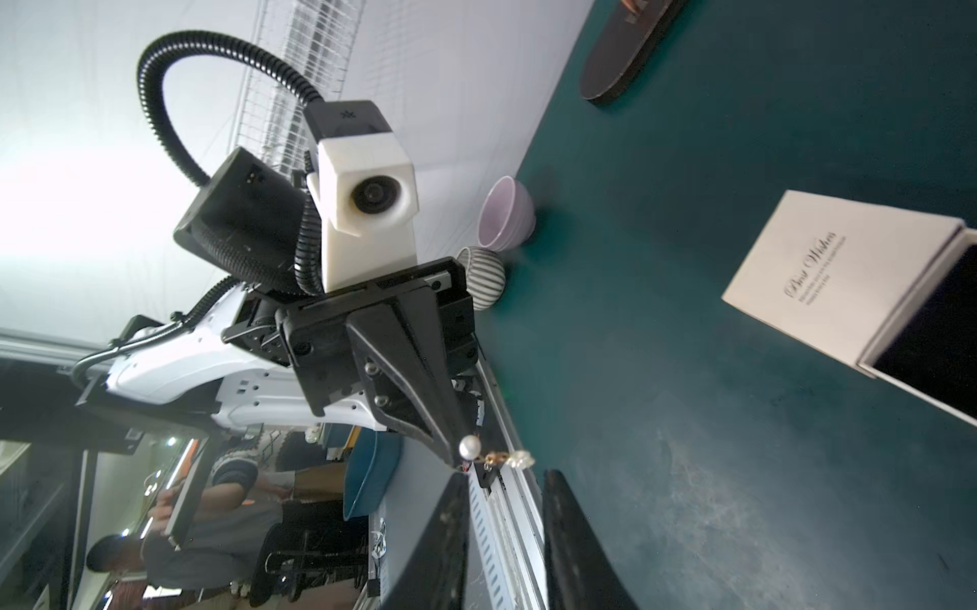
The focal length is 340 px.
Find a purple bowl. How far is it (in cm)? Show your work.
Location: (510, 219)
Edges: (497, 251), (520, 183)
Apparent size = sqrt((520 - 497)^2 + (251 - 183)^2) = 72 px
Real size: about 10.4 cm
Depth = focal length * real size / apparent size = 340 * 10.4 / 72 = 49.1 cm
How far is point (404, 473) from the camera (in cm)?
70.6
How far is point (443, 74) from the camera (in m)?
0.576
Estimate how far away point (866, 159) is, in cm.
22.7
